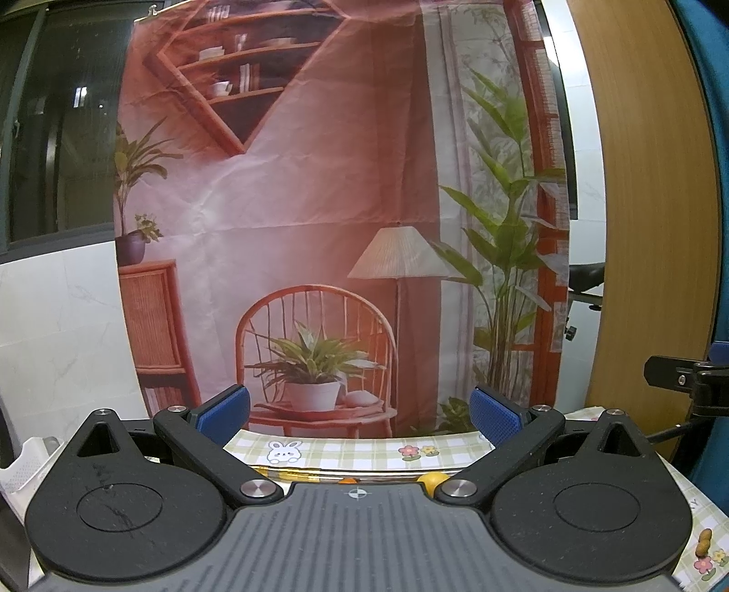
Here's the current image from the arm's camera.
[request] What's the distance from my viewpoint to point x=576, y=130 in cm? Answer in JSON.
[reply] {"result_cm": 105.6}
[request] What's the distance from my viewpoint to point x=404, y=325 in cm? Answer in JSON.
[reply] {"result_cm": 81.6}
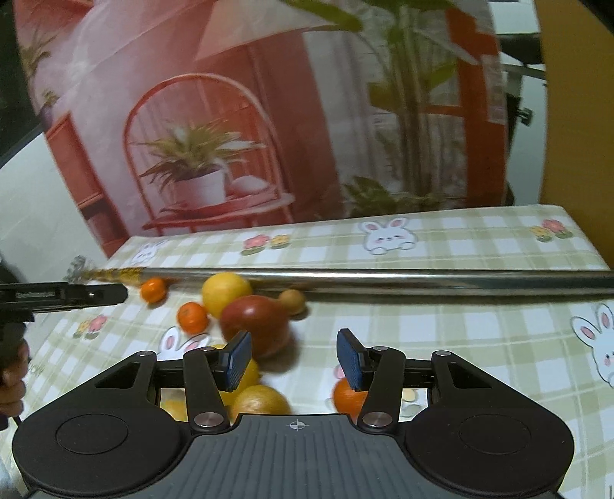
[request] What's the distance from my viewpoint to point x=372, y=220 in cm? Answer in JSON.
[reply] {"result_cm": 41.5}
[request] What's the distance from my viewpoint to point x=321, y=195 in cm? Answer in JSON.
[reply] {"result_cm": 62.0}
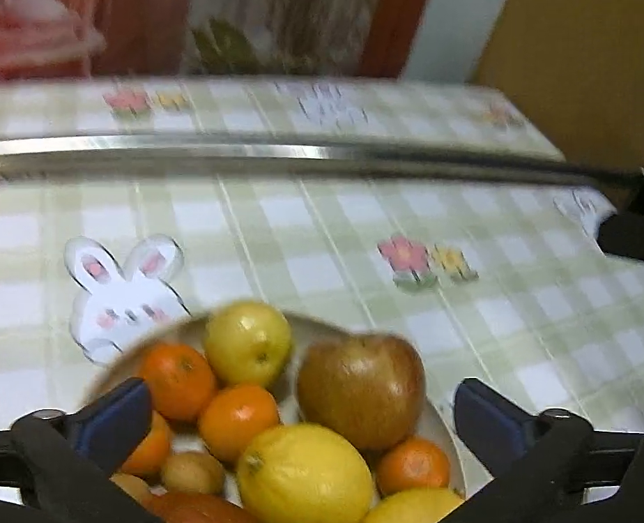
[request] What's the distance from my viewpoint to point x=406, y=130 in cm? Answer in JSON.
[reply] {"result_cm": 52.1}
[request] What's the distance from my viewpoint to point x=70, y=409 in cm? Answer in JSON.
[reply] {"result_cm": 23.0}
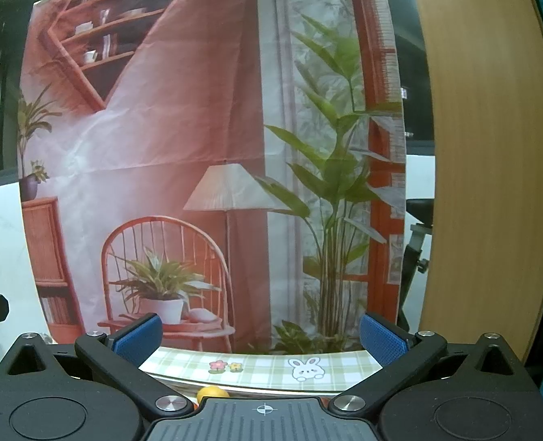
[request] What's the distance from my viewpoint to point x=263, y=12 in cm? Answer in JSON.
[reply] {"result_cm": 69.6}
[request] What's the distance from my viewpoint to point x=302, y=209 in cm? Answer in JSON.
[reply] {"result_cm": 78.7}
